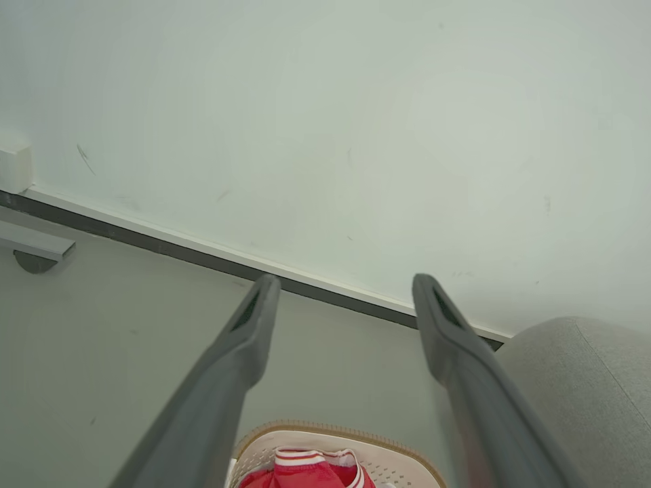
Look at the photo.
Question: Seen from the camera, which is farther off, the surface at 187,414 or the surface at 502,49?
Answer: The surface at 502,49.

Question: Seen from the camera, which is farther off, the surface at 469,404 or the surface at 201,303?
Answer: The surface at 201,303.

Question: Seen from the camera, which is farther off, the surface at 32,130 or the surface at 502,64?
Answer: The surface at 32,130.

